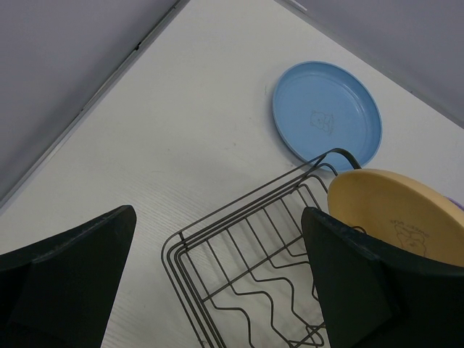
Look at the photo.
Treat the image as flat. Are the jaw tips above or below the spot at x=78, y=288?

above

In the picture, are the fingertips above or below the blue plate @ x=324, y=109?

below

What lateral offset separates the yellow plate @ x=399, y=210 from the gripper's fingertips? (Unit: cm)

right: 17.0 centimeters

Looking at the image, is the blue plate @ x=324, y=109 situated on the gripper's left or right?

right

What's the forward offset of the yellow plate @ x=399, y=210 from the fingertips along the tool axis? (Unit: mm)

~68 millimeters

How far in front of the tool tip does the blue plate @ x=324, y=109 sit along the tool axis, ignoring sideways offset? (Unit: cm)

~31.9 centimeters

